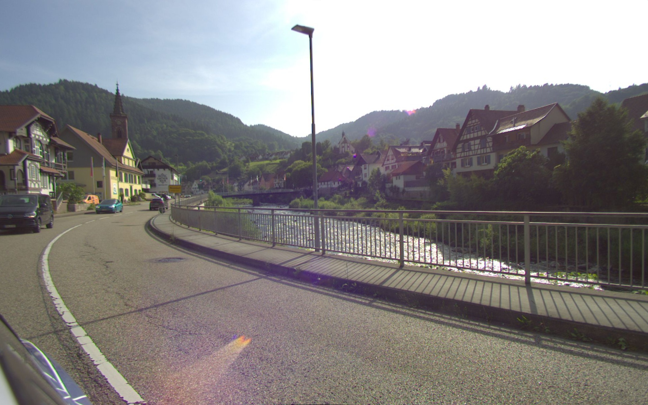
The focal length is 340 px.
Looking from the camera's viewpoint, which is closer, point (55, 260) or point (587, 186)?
point (55, 260)

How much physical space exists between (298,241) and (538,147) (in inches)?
1808

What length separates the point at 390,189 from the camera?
76.6m

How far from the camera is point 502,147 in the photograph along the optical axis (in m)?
50.0

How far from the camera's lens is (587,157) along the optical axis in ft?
107

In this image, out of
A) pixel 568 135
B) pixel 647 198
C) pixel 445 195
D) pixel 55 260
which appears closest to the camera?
pixel 55 260

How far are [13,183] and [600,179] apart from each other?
55.1 metres

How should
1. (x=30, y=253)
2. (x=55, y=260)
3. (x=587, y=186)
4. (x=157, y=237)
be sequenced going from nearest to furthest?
(x=55, y=260), (x=30, y=253), (x=157, y=237), (x=587, y=186)

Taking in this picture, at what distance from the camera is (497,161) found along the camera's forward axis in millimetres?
50593

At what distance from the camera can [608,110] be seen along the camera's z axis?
3222 centimetres

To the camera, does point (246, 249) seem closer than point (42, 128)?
Yes

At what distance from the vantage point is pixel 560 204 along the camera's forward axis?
37.0m

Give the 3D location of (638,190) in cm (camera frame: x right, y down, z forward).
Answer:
(2860, -90, 3013)

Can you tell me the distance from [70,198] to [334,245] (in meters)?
46.2

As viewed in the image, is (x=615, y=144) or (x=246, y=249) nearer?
(x=246, y=249)

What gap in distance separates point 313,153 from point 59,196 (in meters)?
43.8

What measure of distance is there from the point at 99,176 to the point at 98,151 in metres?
4.89

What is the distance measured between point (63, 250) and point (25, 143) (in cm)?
3237

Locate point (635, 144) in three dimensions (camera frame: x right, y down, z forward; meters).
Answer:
(29.18, -5.12, 31.07)

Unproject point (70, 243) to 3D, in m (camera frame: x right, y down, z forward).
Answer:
(-9.69, 1.61, 13.15)

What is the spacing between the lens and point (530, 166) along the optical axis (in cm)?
3965

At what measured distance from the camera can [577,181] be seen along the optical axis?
33.1 metres

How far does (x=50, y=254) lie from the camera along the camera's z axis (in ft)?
33.7
